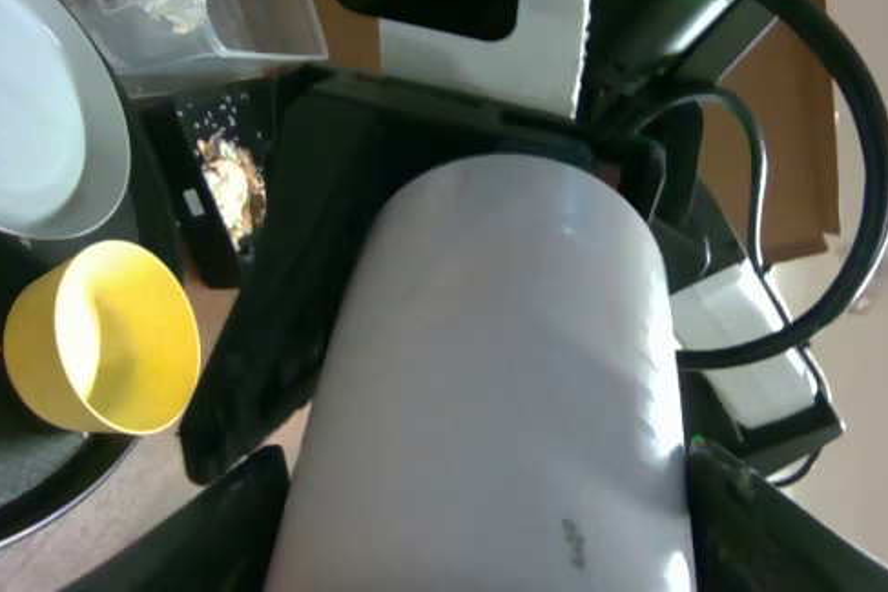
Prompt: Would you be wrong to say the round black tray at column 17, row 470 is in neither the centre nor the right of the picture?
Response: no

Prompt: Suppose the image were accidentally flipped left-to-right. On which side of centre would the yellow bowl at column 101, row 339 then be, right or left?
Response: right

